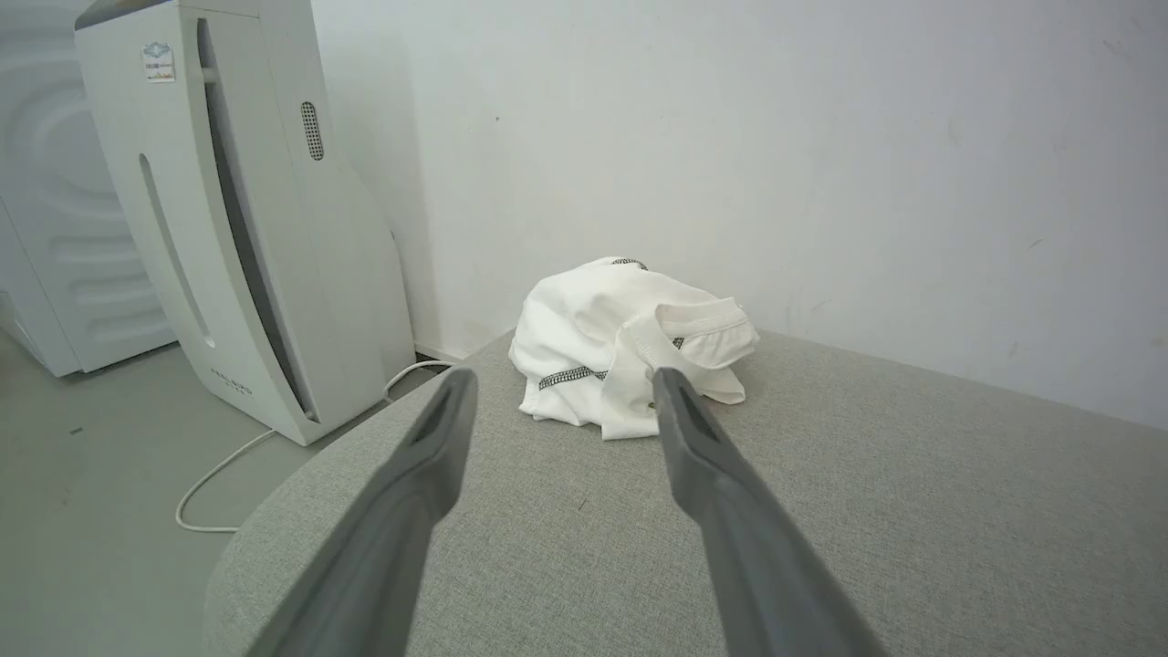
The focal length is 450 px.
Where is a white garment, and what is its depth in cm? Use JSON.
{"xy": [618, 322], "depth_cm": 32.2}
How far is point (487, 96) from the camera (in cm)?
77.4
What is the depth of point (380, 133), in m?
0.935
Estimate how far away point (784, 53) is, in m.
0.543
